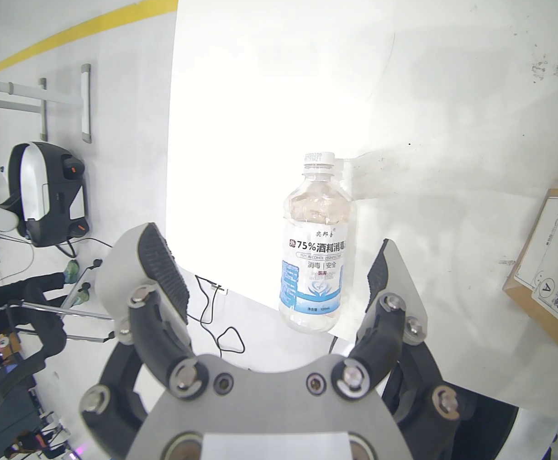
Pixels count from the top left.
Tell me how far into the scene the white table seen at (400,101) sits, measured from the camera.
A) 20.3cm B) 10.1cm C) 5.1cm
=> A
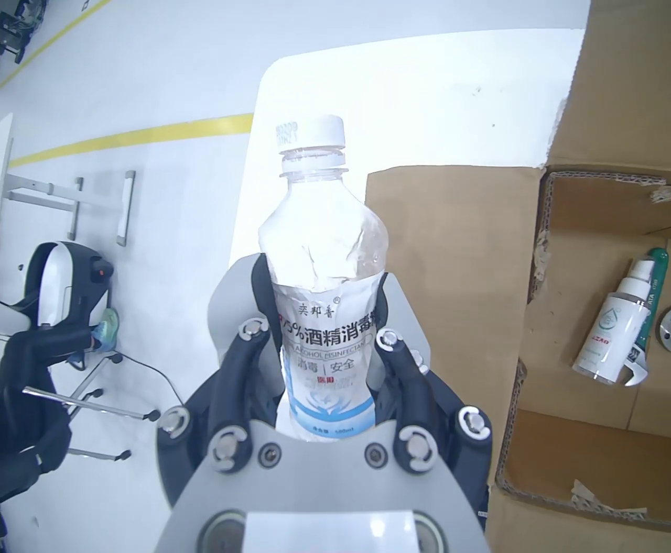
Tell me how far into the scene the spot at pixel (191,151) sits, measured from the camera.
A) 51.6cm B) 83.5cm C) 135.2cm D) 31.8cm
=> C
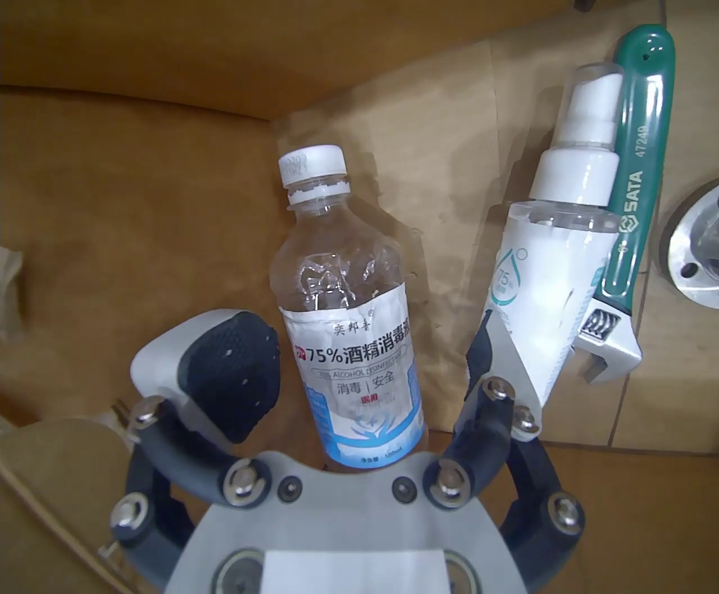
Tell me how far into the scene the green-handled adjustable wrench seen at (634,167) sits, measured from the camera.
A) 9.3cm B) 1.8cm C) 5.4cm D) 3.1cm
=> A
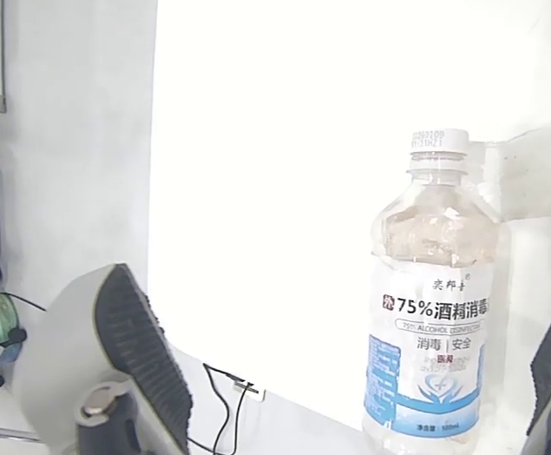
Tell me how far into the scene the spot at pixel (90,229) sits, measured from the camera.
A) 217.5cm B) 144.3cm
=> B
